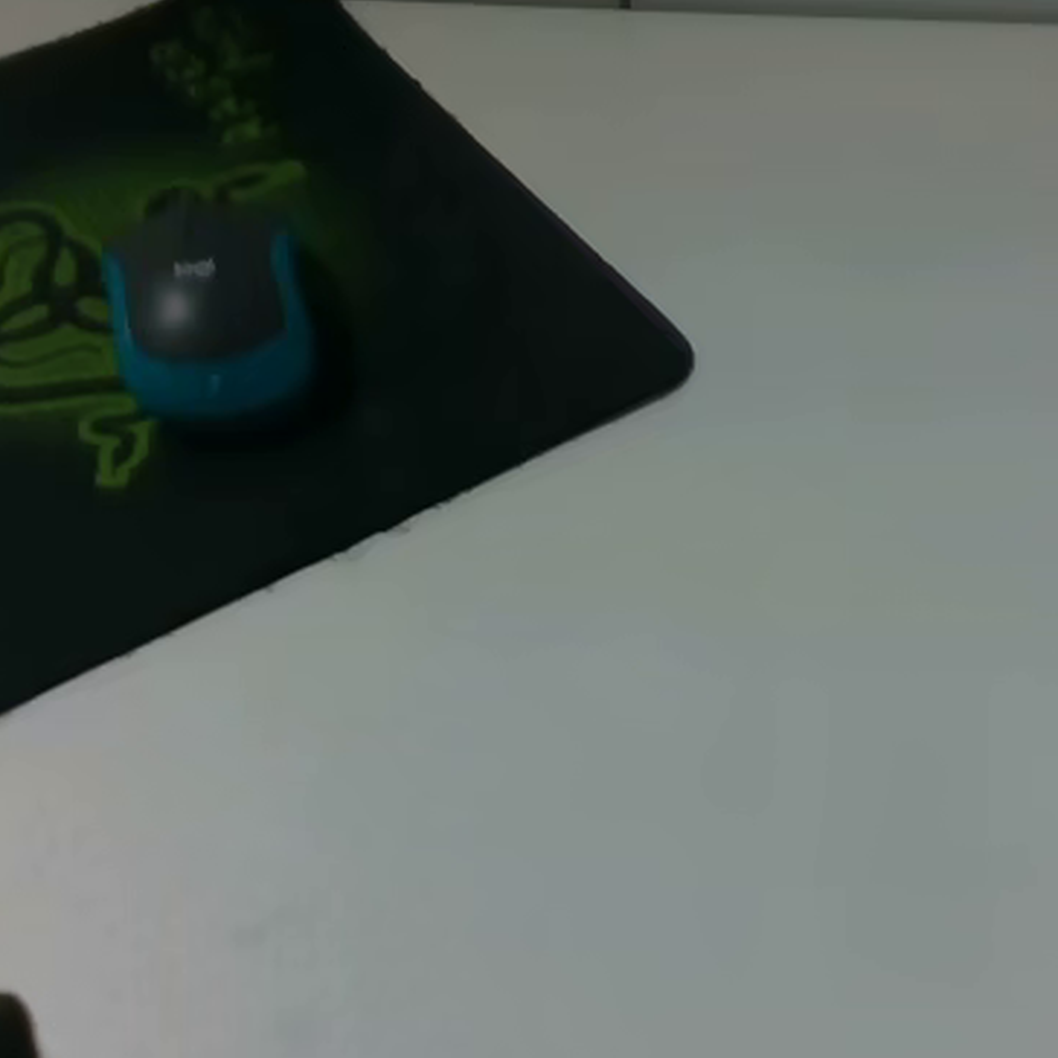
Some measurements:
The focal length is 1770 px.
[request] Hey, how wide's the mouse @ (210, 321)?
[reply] Best guess: 5.3 centimetres.
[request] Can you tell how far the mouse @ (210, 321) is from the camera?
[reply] The mouse @ (210, 321) sits about 49.6 centimetres away.
